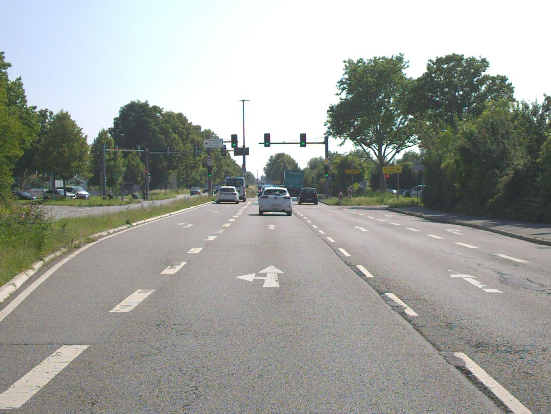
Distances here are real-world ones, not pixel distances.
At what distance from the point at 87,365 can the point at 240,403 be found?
235 centimetres

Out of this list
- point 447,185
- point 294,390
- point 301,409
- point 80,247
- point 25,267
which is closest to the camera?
point 301,409

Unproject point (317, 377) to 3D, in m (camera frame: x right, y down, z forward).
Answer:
(0.35, 1.40, 9.81)

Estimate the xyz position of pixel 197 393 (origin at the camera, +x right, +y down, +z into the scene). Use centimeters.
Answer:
(-61, 143, 914)

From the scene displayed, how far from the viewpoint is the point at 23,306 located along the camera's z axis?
595 inches

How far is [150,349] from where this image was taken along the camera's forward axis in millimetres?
11466

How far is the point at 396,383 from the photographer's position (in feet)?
31.2

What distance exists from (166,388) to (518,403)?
2732 millimetres

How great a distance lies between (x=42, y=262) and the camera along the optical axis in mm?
20317

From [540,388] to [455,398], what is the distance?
2.86ft

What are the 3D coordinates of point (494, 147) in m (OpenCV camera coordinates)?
(11.17, -3.03, 60.03)

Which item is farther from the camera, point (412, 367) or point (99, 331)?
point (99, 331)

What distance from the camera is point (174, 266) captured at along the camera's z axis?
21.6 metres

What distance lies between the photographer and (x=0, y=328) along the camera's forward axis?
12.9 meters

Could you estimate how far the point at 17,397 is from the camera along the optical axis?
891cm

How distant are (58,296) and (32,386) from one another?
7.22 meters

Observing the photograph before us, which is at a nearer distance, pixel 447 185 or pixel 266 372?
pixel 266 372

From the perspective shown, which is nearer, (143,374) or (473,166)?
(143,374)

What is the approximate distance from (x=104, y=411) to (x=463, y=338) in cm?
494

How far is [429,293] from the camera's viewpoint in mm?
17219

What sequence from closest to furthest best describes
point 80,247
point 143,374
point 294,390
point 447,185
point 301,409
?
point 301,409 → point 294,390 → point 143,374 → point 80,247 → point 447,185

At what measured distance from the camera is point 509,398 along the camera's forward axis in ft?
28.9

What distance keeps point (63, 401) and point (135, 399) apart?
0.54m
